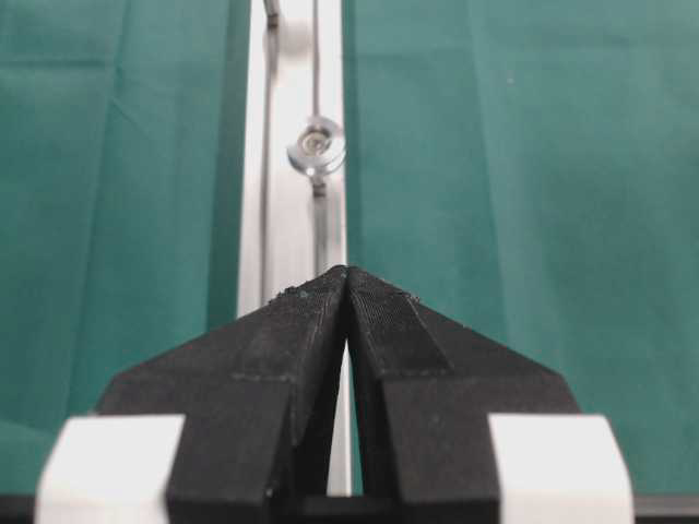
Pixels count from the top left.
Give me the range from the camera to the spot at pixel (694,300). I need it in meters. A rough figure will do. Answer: 0.40 m
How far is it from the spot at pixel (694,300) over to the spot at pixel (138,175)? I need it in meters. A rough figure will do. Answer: 0.34 m
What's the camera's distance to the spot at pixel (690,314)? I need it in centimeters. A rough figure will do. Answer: 39 cm
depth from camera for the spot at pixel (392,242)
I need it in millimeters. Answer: 413 mm
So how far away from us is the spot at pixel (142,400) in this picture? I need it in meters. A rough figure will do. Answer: 0.07 m
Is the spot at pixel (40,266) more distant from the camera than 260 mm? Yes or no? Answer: yes
